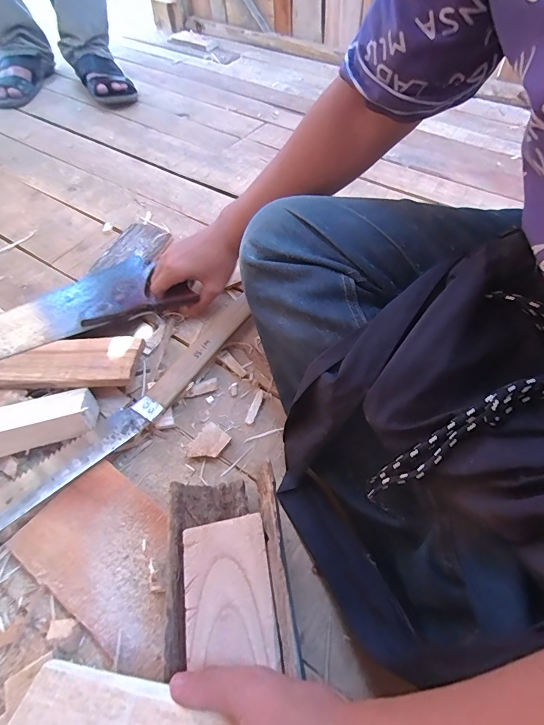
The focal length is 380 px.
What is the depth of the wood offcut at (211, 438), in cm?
39.9
